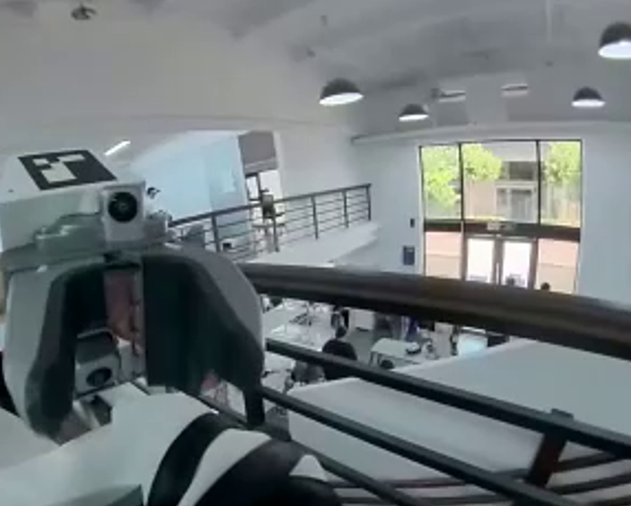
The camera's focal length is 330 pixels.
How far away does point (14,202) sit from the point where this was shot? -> Estimated at 5.2 in.
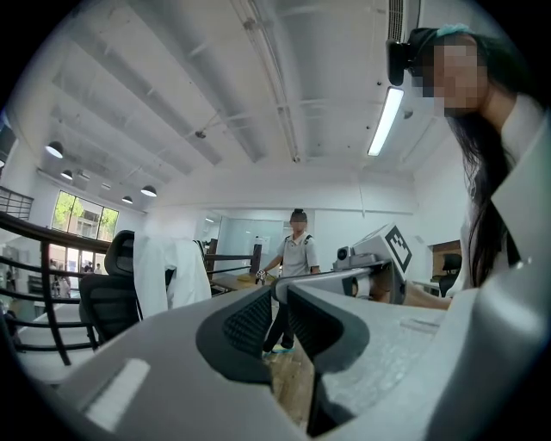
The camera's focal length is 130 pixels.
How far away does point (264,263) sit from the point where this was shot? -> Estimated at 183.6 in.
